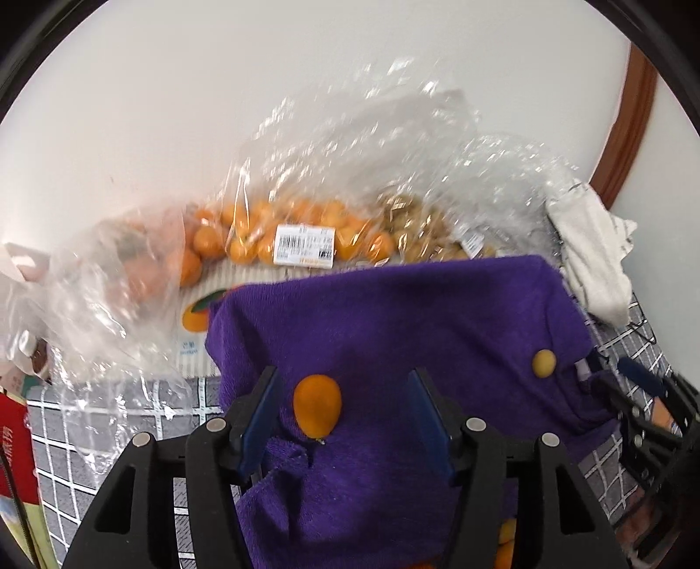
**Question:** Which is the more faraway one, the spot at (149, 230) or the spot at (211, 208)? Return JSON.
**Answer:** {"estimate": "spot at (211, 208)"}

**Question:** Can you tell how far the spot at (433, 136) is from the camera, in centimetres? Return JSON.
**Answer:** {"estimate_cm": 25.3}

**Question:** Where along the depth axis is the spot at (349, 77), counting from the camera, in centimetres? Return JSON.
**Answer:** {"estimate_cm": 20.5}

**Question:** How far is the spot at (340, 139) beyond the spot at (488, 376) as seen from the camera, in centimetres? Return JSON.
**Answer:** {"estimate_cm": 3.8}

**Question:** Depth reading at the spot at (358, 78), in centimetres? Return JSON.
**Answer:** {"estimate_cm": 20.6}

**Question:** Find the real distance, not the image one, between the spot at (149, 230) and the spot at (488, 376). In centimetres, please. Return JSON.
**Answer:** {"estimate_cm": 33.9}

